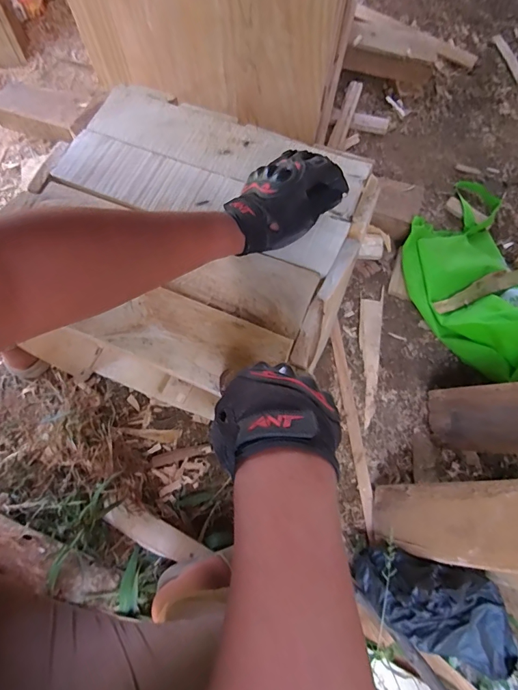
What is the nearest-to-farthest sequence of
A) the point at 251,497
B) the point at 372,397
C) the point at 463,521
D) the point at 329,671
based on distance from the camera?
the point at 329,671
the point at 251,497
the point at 463,521
the point at 372,397

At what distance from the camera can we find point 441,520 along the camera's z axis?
0.623 m

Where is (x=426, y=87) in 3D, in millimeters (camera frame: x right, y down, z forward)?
(468, -717, 1115)

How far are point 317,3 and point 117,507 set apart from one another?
860mm

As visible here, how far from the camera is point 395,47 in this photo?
3.585ft

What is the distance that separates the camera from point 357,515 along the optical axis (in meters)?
0.767

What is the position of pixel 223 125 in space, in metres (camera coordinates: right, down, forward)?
(-0.050, -0.312, 0.568)

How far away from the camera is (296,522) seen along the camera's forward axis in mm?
212

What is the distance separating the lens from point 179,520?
0.732m

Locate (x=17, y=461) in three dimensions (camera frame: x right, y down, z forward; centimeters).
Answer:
(-44.5, 21.5, 73.7)

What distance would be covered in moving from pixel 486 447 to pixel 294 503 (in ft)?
2.074

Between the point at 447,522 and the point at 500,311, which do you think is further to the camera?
the point at 500,311

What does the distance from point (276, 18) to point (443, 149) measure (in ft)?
2.119

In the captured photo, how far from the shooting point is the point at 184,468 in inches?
30.15

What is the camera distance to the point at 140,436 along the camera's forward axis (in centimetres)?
78.4

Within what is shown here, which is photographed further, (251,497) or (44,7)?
(44,7)

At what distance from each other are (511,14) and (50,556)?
1.897 m

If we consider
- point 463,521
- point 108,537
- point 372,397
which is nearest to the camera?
point 463,521

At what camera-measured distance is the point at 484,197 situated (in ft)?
3.339

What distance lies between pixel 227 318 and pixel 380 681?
0.559 meters

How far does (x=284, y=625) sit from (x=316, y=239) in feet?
1.374

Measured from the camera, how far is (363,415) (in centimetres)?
83.4
